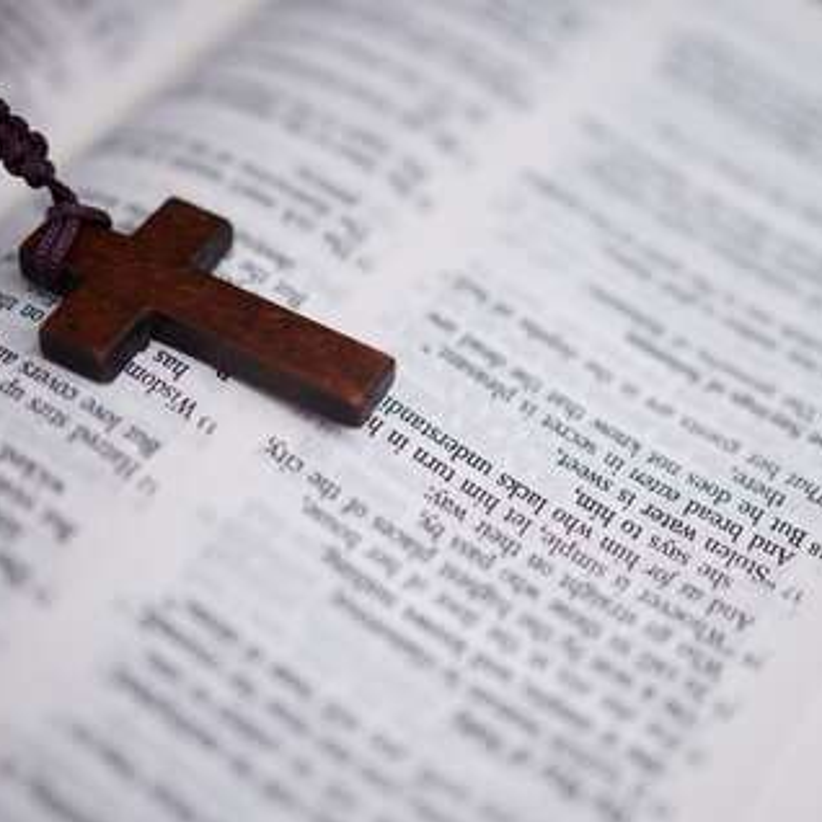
| the cross pendant at (197,316) depth (from camera) | 5.5 in |
| depth to the spot at pixel (76,639) | 4.9 in |
| distance the spot at pixel (538,735) to the cross pendant at (197,316) | 2.1 in |
| the spot at pixel (538,735) distance to camera | 5.0 in |
| camera-to-spot at pixel (513,515) distance | 5.4 in |
